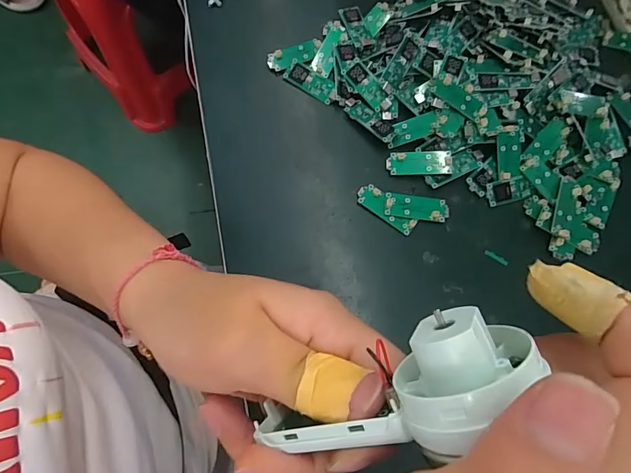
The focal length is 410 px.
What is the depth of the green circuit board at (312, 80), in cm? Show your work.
Edges: (287, 70), (334, 98)
Actual size ≈ 4.8 cm
Size in the image = √((334 - 287)² + (98 - 70)²) = 55 px
Distance from the camera = focal length · actual size / size in the image = 410 · 4.8 / 55 = 35.8 cm
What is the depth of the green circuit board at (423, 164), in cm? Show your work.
Edges: (385, 164), (452, 162)
Actual size ≈ 5.4 cm
Size in the image = √((452 - 385)² + (164 - 162)²) = 67 px
Distance from the camera = focal length · actual size / size in the image = 410 · 5.4 / 67 = 33.0 cm
